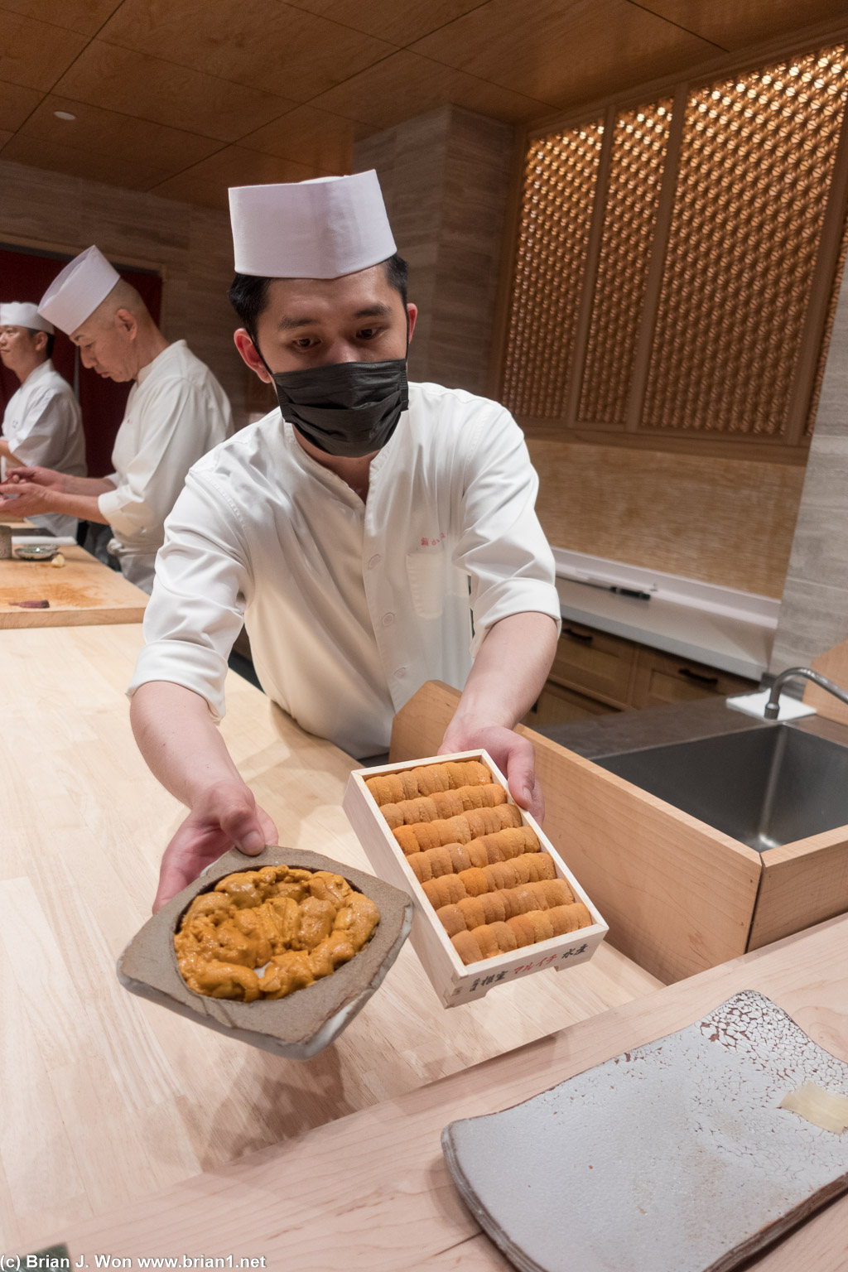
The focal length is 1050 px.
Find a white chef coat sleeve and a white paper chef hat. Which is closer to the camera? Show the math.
White chef coat sleeve: pixel (503, 531), depth: about 123.7 cm
White paper chef hat: pixel (310, 228), depth: about 111.4 cm
Comparison: 111.4 < 123.7
Closer to the camera: white paper chef hat
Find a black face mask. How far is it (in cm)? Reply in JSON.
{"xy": [344, 403], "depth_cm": 114.0}
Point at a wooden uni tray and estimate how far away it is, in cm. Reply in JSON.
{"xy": [426, 918], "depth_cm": 73.3}
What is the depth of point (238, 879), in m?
0.743
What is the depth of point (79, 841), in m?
1.047
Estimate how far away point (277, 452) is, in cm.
130.9
